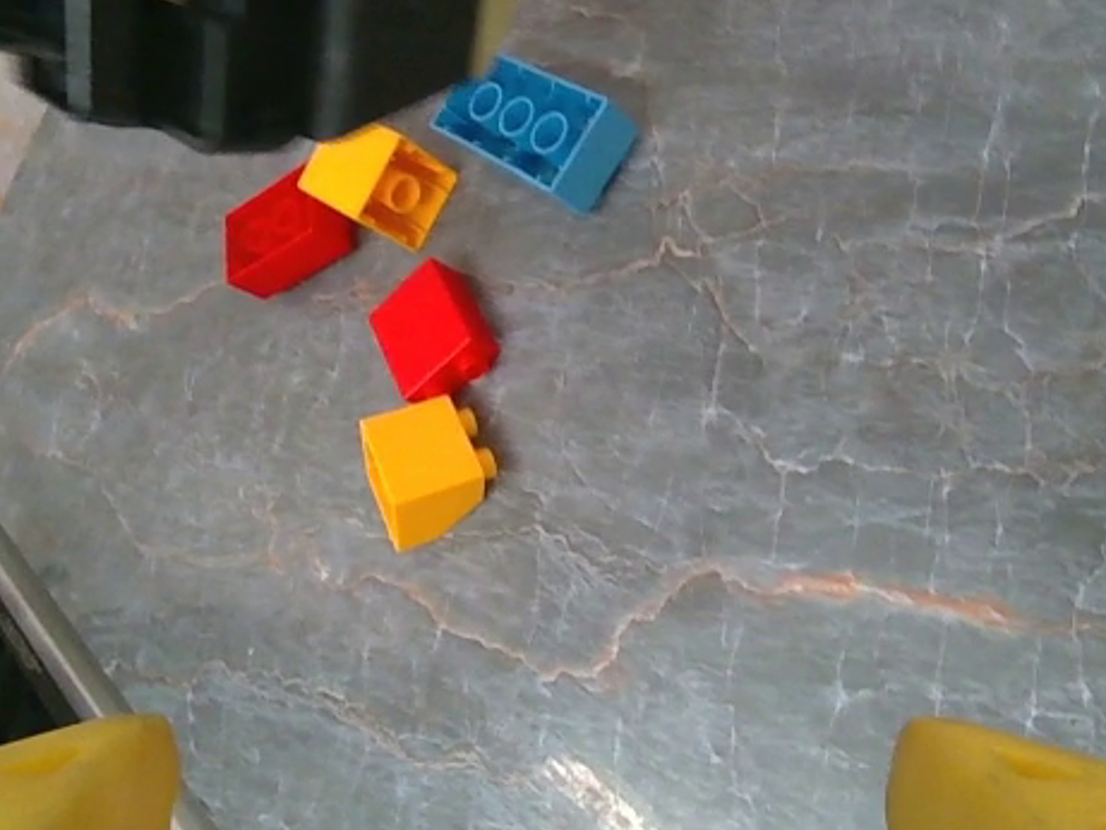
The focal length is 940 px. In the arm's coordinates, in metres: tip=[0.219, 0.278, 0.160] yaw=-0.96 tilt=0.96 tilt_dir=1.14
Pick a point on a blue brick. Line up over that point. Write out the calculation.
Blue brick: pixel (557, 133)
Where the gripper would land: (918, 746)
Gap right in the image ≈ -0.078 m
Gap up in the image ≈ 0.178 m
Image right, in the arm's axes = (cos(yaw), sin(yaw)) = (cos(-0.96), sin(-0.96)) = (0.574, -0.819)
Image up, in the arm's axes = (-sin(yaw), cos(yaw)) = (0.819, 0.574)
Move = gap right · image right + gap up · image up = -0.078 · (0.574, -0.819) + 0.178 · (0.819, 0.574) = (0.101, 0.166) m
New position = tip + move = (0.219, 0.278) + (0.101, 0.166) = (0.320, 0.444) m
Length of the move = √(0.101² + 0.166²) = 0.194 m
Already lined up (within 0.02 m)? 0.194 ≥ 0.02, so no
